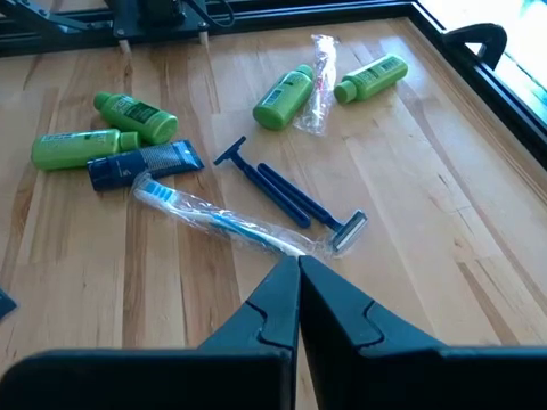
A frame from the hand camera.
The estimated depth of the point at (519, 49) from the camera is 2154 mm.
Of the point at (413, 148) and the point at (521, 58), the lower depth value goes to the point at (413, 148).
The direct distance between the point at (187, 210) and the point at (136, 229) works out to 47 mm.
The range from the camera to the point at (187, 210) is 320 mm.
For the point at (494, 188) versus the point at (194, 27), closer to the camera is the point at (494, 188).
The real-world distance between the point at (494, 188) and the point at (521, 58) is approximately 2266 mm.
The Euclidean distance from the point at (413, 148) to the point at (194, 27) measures 323 mm.
